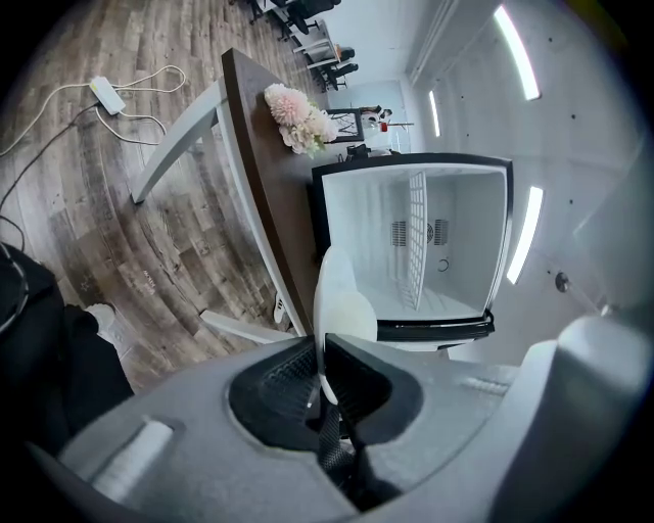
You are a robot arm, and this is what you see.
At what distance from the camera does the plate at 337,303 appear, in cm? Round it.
14 cm
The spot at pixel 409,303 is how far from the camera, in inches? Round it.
17 in
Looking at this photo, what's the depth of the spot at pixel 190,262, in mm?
697 mm
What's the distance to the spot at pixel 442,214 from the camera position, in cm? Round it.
44 cm
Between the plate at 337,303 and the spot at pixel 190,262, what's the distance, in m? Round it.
0.94 m
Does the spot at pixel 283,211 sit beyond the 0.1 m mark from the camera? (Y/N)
Y
